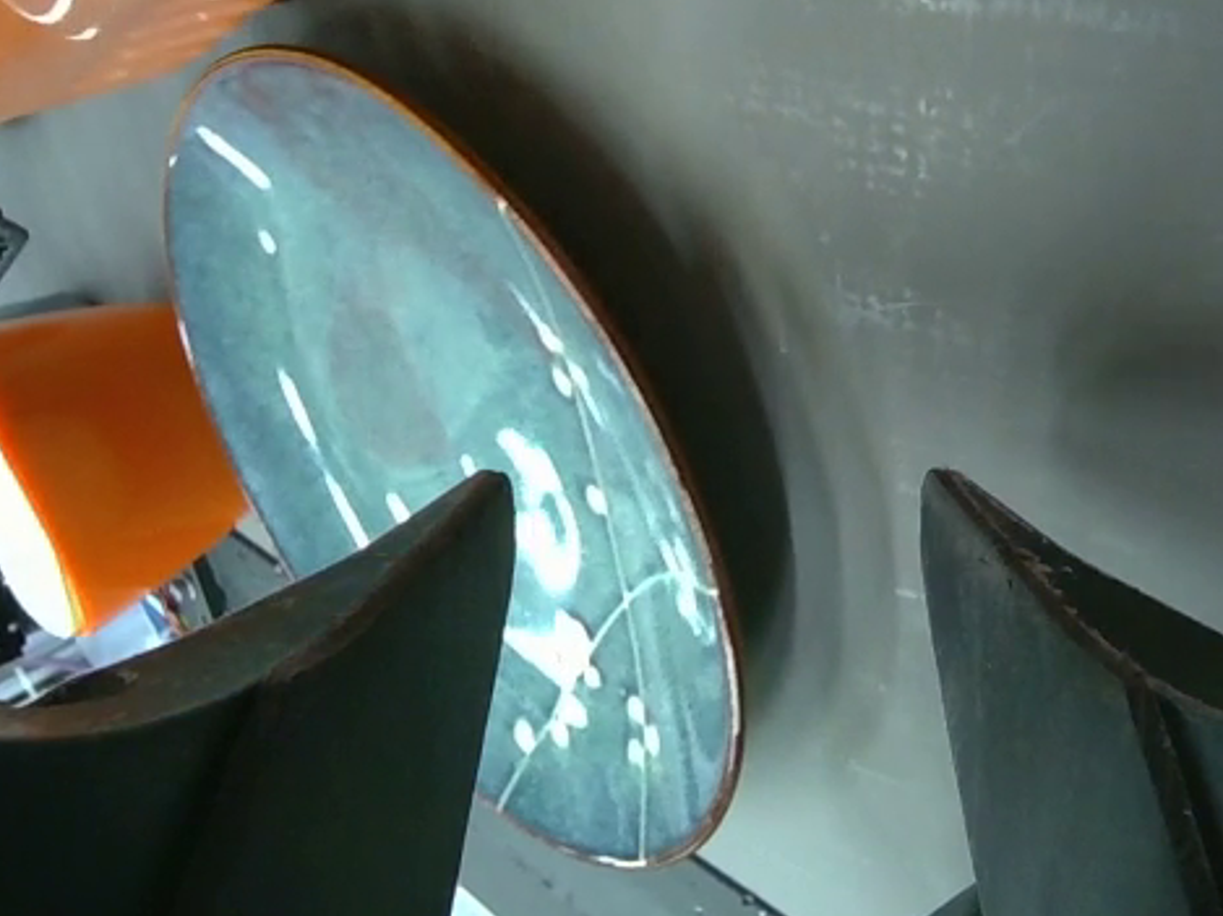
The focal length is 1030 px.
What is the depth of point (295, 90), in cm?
21.0
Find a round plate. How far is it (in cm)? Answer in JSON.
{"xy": [387, 332], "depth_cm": 25.7}
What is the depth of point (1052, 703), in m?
0.089
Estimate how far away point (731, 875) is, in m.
0.273
